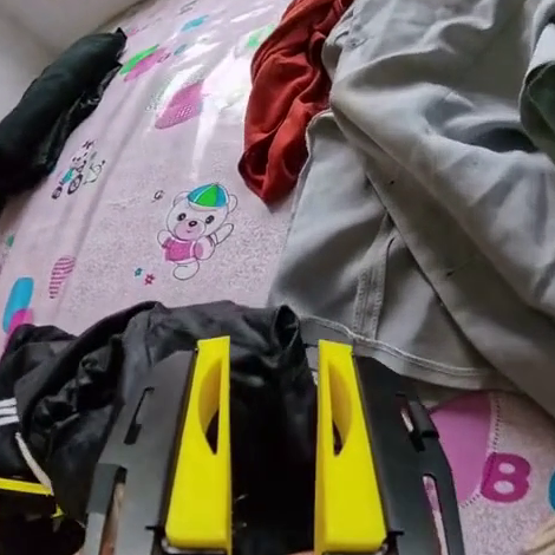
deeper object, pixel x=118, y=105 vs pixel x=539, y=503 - pixel x=118, y=105
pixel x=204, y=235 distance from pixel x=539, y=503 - 18 inches
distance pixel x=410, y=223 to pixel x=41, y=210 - 33 inches
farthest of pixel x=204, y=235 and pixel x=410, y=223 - pixel x=204, y=235
